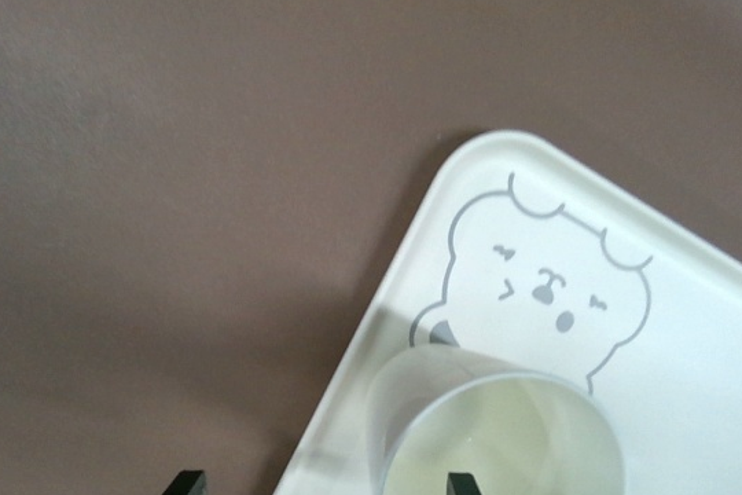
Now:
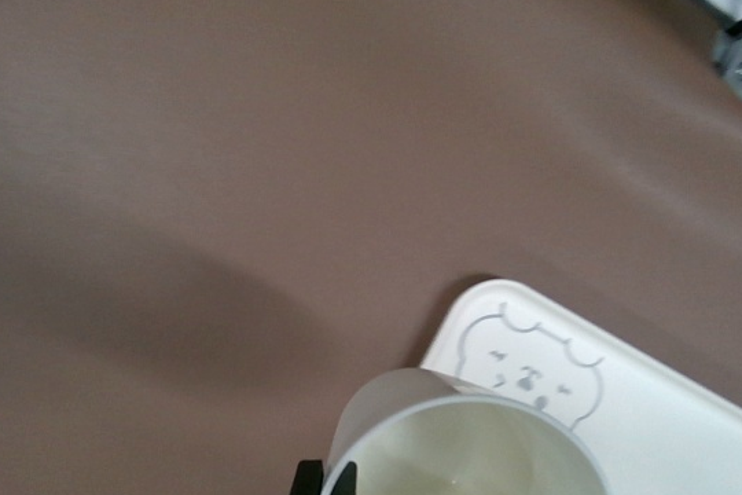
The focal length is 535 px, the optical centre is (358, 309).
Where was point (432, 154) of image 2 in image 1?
out of view
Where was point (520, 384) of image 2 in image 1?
[535, 294]
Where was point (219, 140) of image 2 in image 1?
out of view
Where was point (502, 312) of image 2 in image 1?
[509, 188]
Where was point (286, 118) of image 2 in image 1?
out of view
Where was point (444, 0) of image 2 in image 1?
out of view
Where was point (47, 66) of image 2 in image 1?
out of view
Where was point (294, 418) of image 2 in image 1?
[202, 349]
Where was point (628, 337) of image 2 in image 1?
[689, 227]
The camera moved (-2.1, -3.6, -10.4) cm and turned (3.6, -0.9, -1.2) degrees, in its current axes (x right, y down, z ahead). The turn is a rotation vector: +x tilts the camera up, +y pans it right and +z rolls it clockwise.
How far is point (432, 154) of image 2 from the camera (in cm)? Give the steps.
In image 1: out of view, so can't triangulate
Estimated depth ~ 30.9 cm
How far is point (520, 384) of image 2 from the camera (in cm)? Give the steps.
In image 1: (535, 294)
Lens distortion: small
With the camera's turn undone = (535, 294) rotated by (-3.6, 0.9, 1.2) degrees = (544, 331)
Parallax in y = 331 - 384 = -53 px
Pixels from centre = 331 - 309 = 22 px
Depth = (focal length * move down - pixels from centre * move ahead) / parallax = (535 * (-3.6) - 22 * (-10.4)) / (-53) = (-1926 - (-228.8)) / (-53) = -1697.2 / (-53) = 32.0 cm
